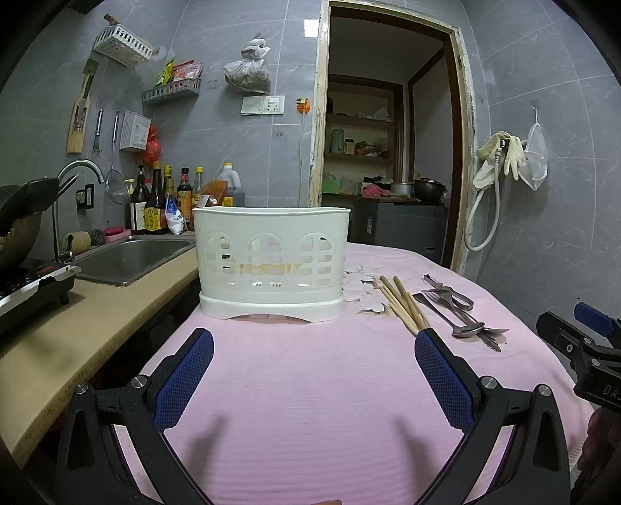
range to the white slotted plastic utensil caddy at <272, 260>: 25.2 cm
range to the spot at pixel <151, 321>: 27.3 cm
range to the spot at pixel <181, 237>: 68.9 cm
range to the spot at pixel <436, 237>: 135.5 cm
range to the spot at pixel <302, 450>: 11.2 cm
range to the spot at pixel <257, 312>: 26.5 cm
